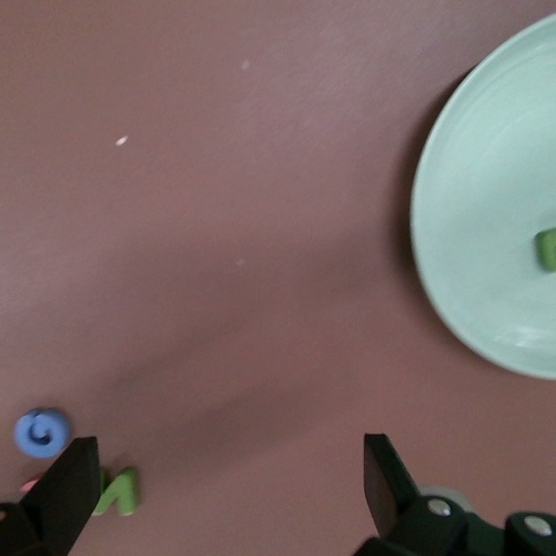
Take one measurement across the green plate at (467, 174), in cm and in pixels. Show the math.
Physical span ≈ 18.2 cm
Edge pixels: (519, 33), (519, 372)
Span in pixels = 372 - 33 = 339 px
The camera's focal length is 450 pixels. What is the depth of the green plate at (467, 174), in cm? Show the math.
Distance = focal length * physical span / span in pixels = 450 * 18.2 / 339 = 24.2 cm
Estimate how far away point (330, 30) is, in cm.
24.3
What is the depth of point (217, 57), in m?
0.246
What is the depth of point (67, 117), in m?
0.254
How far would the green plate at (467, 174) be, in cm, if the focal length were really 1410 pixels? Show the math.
Distance = focal length * physical span / span in pixels = 1410 * 18.2 / 339 = 75.7 cm
